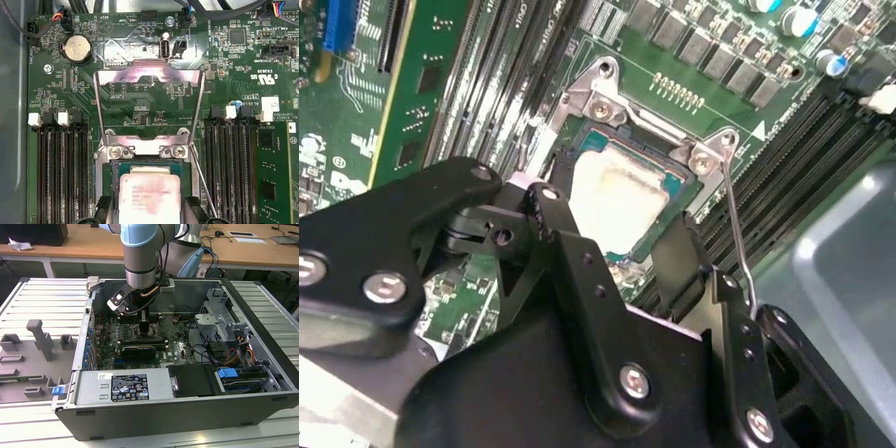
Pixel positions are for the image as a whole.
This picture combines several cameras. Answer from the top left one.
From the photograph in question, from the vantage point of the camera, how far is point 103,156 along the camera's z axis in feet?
0.548

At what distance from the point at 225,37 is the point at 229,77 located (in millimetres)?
32

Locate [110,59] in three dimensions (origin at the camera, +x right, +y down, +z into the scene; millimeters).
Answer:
(-30, -41, 176)

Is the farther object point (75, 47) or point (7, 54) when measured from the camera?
point (75, 47)

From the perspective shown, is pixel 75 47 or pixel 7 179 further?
pixel 75 47

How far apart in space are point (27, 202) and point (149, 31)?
0.524 ft

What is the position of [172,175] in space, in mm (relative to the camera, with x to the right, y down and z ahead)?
(16, 45, 162)

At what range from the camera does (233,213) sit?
6.57 inches

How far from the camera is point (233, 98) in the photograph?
0.178 metres

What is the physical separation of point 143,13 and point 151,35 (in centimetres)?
1.8

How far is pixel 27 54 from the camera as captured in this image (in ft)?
0.567

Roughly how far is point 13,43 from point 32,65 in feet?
0.068

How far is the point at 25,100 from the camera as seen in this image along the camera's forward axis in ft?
0.550

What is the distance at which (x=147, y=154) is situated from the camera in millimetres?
164

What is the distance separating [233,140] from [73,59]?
0.132 m

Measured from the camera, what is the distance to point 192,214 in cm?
12.9

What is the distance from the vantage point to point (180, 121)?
17.4 centimetres

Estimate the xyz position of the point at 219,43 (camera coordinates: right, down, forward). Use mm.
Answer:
(54, -53, 181)

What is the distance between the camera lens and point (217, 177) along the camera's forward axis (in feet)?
0.555

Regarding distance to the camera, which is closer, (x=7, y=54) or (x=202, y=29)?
(x=7, y=54)

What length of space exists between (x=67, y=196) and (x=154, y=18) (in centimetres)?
15.0
